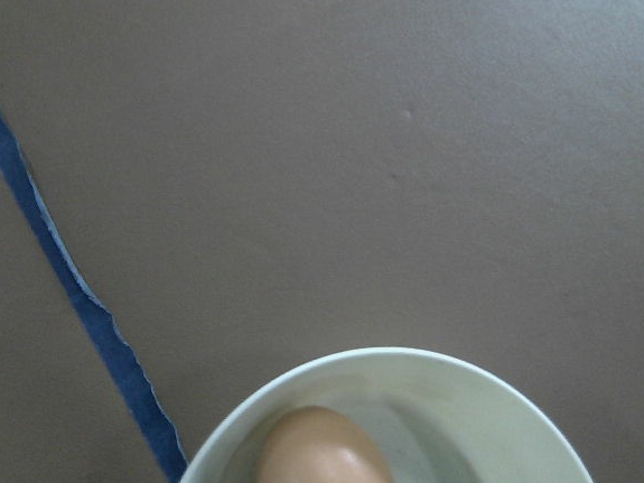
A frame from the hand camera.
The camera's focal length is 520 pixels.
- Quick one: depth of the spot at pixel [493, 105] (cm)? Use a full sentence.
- From where the picture was taken, the spot at pixel [493, 105] is about 21.9 cm away.
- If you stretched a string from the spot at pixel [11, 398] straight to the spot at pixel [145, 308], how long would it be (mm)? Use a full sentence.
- The distance of the spot at pixel [11, 398] from the spot at pixel [145, 308] is about 51 mm.
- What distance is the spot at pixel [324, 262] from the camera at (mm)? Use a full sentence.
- From where the picture was taken, the spot at pixel [324, 262] is about 195 mm away.
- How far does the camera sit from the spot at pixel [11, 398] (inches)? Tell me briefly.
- The depth of the spot at pixel [11, 398] is 6.7 in.
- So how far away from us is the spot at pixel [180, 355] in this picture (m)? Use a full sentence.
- From where the picture was taken, the spot at pixel [180, 355] is about 0.181 m away.
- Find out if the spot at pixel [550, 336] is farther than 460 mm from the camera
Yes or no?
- no
